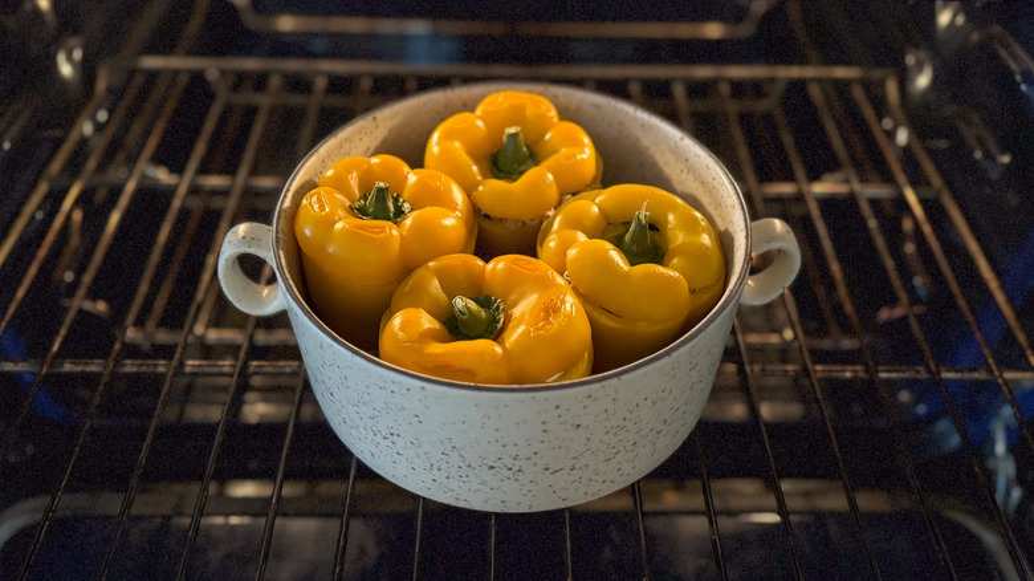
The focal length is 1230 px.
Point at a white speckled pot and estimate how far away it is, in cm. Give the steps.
Pixel: (533, 417)
Opposite edges: (306, 365), (796, 273)
Span in pixels = √((796 - 306)² + (365 - 273)²) = 499 px
Actual span ≈ 22.7 cm
Distance = focal length × actual span / span in pixels = 1230 × 22.7 / 499 = 56.0 cm
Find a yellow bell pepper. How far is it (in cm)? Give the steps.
Pixel: (488, 321)
Opposite edges: (385, 313), (589, 332)
Span in pixels = √((589 - 385)² + (332 - 313)²) = 205 px
Actual span ≈ 9.2 cm
Distance = focal length × actual span / span in pixels = 1230 × 9.2 / 205 = 55.2 cm
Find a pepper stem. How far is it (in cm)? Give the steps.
Pixel: (639, 240)
Opposite edges: (636, 210), (643, 263)
Span in pixels = √((643 - 636)² + (263 - 210)²) = 53 px
Actual span ≈ 2.6 cm
Distance = focal length × actual span / span in pixels = 1230 × 2.6 / 53 = 60.3 cm
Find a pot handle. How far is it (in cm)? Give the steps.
Pixel: (239, 279)
Opposite edges: (240, 224), (256, 315)
Span in pixels = √((256 - 240)² + (315 - 224)²) = 92 px
Actual span ≈ 4.5 cm
Distance = focal length × actual span / span in pixels = 1230 × 4.5 / 92 = 60.2 cm
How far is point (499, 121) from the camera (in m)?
0.658
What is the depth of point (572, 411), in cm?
51.8
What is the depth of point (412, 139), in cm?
68.1
